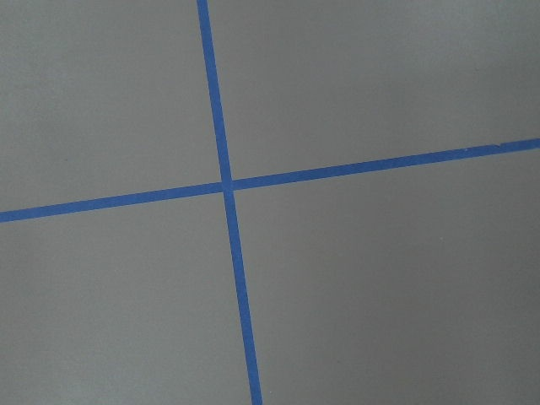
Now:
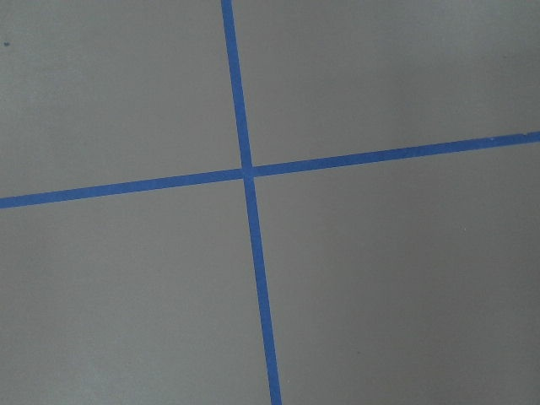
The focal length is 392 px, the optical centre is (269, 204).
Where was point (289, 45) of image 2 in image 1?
[267, 61]
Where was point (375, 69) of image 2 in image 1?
[350, 83]
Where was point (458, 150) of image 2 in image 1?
[433, 161]
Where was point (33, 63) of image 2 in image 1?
[14, 81]
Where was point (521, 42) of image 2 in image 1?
[492, 55]
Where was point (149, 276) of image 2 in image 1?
[131, 290]
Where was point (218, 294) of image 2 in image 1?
[199, 306]
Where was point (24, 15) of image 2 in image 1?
[5, 34]
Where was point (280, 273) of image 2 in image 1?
[261, 285]
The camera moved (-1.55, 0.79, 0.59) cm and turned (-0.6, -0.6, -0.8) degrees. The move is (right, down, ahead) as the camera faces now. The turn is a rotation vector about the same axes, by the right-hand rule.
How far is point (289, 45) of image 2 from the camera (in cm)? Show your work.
Match in image 1: (267, 61)
Lens distortion: small
Corrected for the turn = (267, 61) rotated by (0.6, 0.6, 0.8) degrees = (273, 56)
Shift in x = 273 - 289 = -16 px
Pixels from centre = 273 - 269 = 4 px
Depth = (focal length * move right - pixels from centre * move ahead) / shift = (392 * (-1.55) - 4 * 0.59) / (-16) = (-607.6 - 2.36) / (-16) = -609.96 / (-16) = 38.1 cm
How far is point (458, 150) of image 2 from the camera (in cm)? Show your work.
Match in image 1: (433, 161)
Lens distortion: small
Corrected for the turn = (433, 161) rotated by (0.6, 0.6, 0.8) degrees = (439, 159)
Shift in x = 439 - 458 = -19 px
Pixels from centre = 439 - 269 = 170 px
Depth = (focal length * move right - pixels from centre * move ahead) / shift = (392 * (-1.55) - 170 * 0.59) / (-19) = (-607.6 - 100.3) / (-19) = -707.9 / (-19) = 37.3 cm
